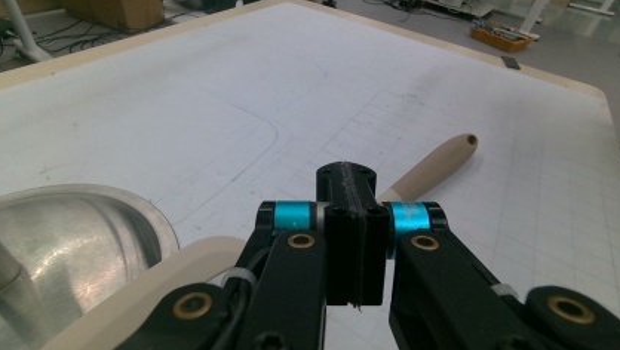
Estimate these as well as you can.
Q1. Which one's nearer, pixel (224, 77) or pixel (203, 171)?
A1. pixel (203, 171)

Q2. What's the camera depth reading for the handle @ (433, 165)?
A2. approx. 24.0 centimeters

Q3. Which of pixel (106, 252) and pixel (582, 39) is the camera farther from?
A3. pixel (582, 39)

